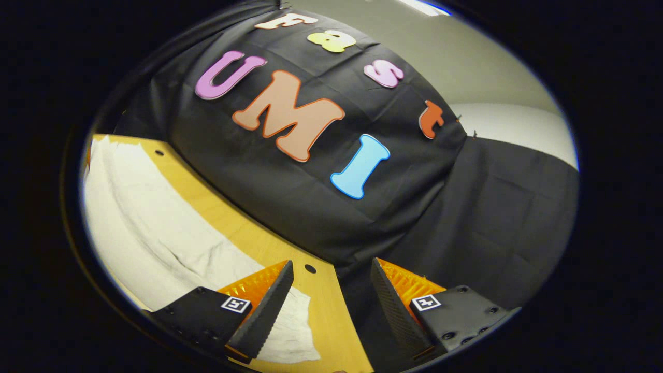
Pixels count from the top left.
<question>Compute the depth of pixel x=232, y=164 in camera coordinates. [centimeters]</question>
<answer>55.6</answer>
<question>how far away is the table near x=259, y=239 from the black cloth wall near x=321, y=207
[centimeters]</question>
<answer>28.2</answer>
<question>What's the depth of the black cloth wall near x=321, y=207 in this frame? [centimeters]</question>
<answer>65.9</answer>
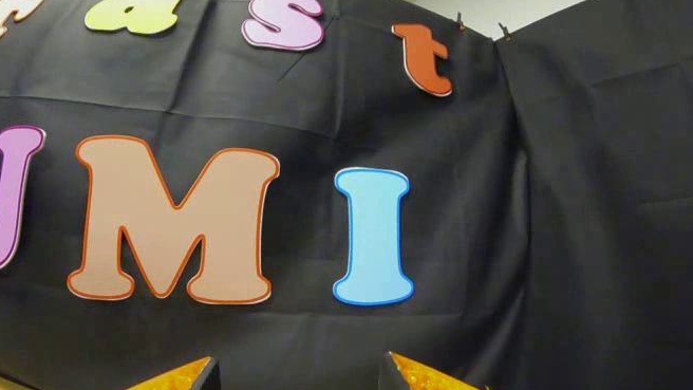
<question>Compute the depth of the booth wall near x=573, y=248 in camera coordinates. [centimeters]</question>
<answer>75.0</answer>
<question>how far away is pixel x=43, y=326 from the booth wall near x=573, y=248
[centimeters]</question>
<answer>119.4</answer>
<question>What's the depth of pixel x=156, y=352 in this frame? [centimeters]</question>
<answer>44.4</answer>
